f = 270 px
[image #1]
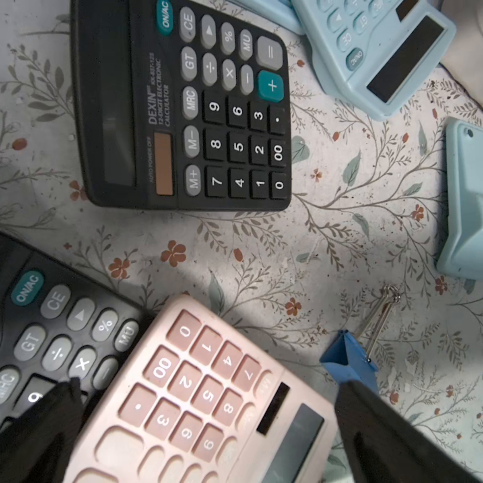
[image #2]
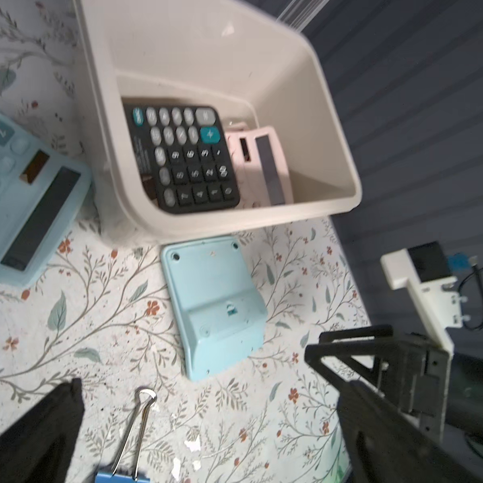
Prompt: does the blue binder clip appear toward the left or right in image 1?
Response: Right

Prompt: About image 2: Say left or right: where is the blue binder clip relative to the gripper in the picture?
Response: Left

